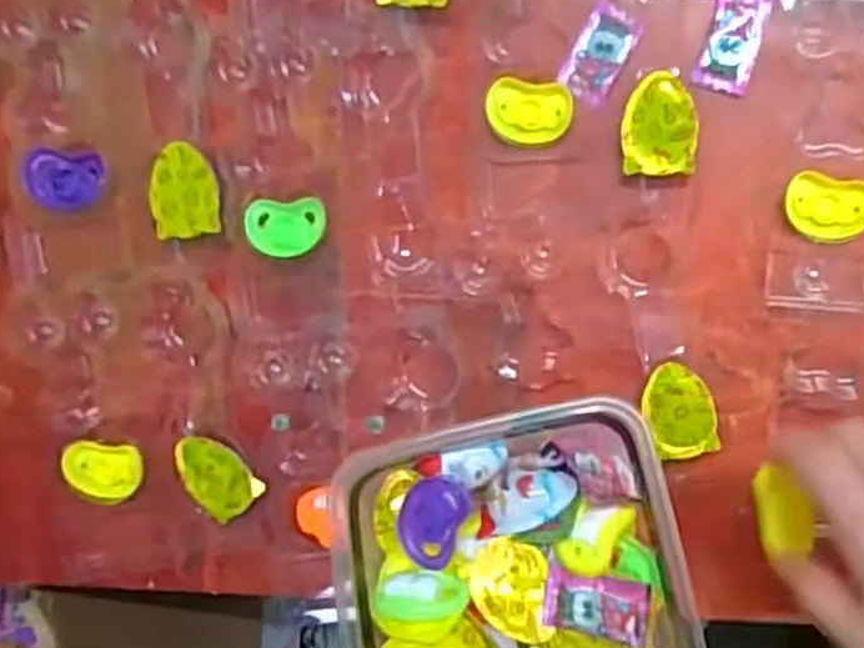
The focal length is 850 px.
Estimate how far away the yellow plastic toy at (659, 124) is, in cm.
45.4
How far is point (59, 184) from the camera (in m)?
0.48
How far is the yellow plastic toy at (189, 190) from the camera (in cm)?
47.8
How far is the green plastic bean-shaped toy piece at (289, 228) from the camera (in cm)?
48.2
